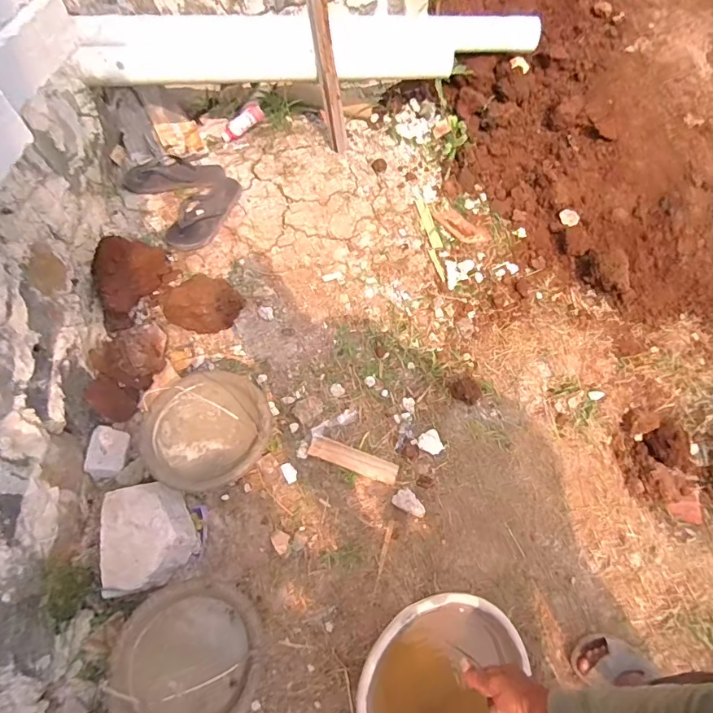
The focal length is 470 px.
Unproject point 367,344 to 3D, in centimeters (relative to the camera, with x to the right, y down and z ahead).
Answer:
(3.3, -3.2, 124.8)

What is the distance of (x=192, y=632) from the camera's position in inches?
34.32

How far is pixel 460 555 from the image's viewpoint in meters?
1.031

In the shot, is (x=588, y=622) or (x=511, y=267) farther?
(x=511, y=267)

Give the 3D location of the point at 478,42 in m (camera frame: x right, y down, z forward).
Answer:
(0.403, -1.026, 1.482)

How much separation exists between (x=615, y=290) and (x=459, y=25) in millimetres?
996

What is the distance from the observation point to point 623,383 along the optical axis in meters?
1.158

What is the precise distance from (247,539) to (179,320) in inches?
21.25

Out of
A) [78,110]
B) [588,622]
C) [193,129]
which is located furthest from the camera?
[193,129]

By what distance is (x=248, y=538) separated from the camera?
106.7 cm

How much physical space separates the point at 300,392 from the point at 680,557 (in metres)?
0.952

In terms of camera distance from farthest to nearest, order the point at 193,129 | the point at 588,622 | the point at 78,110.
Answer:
1. the point at 193,129
2. the point at 78,110
3. the point at 588,622

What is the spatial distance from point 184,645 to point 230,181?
3.814 feet

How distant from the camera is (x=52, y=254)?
1078 mm

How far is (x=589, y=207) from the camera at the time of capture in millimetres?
1371

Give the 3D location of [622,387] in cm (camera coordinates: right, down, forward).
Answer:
(68.9, 8.1, 115.7)

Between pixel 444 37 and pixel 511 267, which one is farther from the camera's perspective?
pixel 444 37

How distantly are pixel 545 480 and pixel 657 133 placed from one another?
1187 mm

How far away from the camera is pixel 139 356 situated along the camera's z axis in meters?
1.091

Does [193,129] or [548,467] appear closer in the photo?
[548,467]

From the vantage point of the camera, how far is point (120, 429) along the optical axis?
1142mm

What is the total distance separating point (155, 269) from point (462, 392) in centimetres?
84.4

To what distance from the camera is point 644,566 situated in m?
0.986
